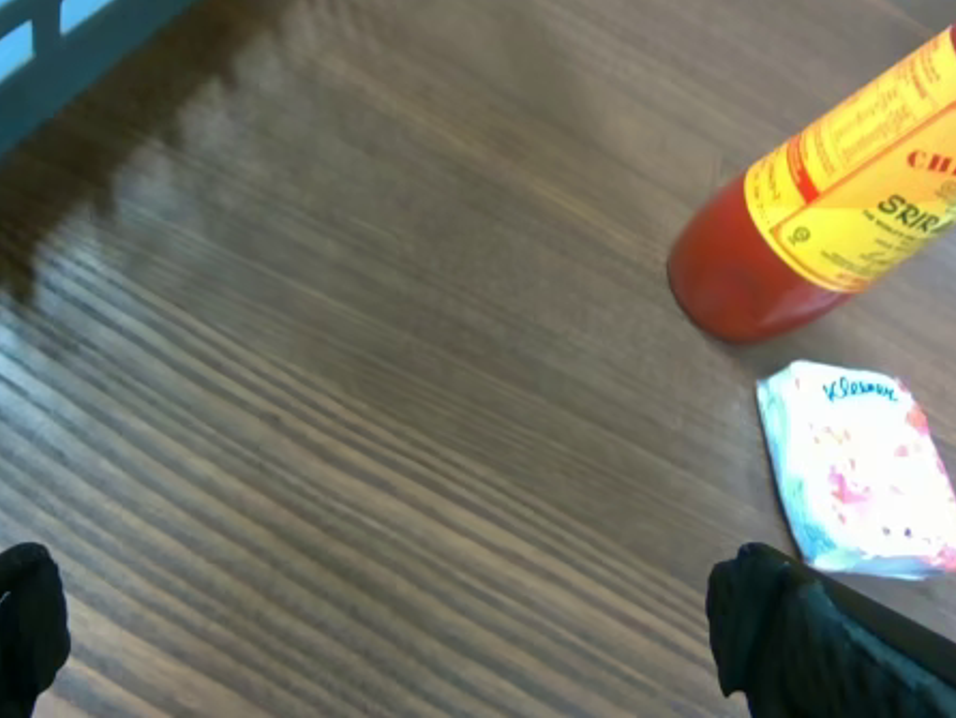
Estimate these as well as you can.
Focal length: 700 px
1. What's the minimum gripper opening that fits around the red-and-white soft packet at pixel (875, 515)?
Looks like 0.060m.
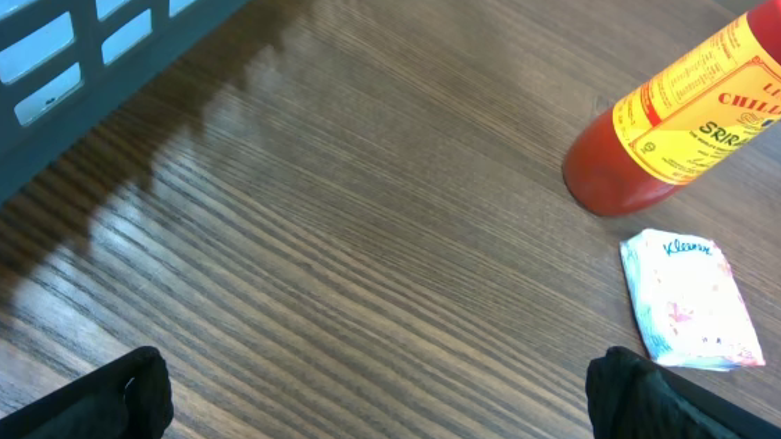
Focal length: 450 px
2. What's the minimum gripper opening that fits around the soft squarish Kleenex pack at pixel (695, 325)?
Looks like 0.058m.
